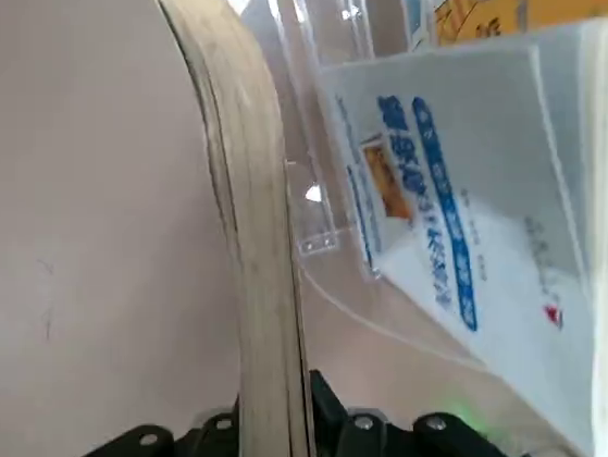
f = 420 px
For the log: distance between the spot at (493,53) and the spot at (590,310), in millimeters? 93 millimeters
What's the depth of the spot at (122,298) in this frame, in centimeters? 46.8 centimeters
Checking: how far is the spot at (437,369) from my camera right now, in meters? 0.558 meters
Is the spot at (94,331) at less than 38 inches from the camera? yes
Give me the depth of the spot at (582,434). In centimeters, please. 17.3 centimeters
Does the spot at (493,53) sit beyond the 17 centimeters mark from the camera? no
